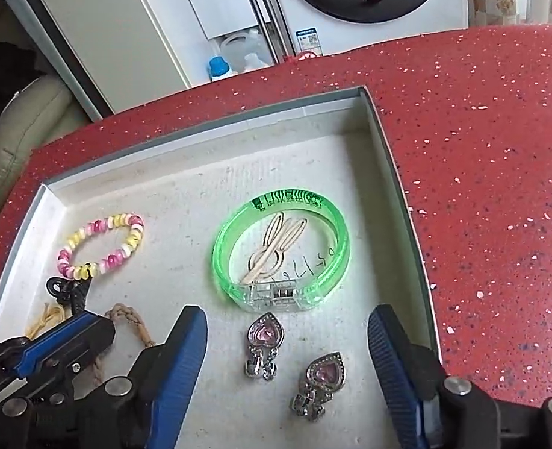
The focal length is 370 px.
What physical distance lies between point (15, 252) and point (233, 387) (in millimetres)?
221

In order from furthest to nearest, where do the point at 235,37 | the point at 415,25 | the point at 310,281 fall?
the point at 235,37, the point at 415,25, the point at 310,281

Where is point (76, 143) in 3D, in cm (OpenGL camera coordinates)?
(-24.5, 9.9, -40.0)

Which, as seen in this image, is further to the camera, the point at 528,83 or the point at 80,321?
the point at 528,83

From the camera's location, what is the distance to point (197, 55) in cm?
101.5

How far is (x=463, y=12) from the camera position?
93.5cm

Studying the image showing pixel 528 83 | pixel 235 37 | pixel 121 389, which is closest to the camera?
pixel 121 389

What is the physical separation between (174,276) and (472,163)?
7.86 inches

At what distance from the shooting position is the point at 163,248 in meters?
0.24

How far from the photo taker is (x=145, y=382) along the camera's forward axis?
80 millimetres

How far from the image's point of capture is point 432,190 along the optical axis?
0.21 m

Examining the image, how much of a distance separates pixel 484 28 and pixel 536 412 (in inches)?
14.31

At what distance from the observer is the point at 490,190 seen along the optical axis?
19.2 centimetres

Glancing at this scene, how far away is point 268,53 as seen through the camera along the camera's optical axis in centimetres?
111.1

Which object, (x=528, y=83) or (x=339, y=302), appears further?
(x=528, y=83)

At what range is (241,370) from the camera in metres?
0.17

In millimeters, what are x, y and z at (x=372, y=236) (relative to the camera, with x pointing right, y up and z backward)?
(52, -7, -196)

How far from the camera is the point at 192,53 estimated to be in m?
0.97

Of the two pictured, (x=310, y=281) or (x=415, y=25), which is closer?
(x=310, y=281)

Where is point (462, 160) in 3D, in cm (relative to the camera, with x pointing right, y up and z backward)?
(11.7, 4.0, -21.1)

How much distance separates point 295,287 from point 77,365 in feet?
0.39

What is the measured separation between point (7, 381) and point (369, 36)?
3.962ft

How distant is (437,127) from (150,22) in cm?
79.4
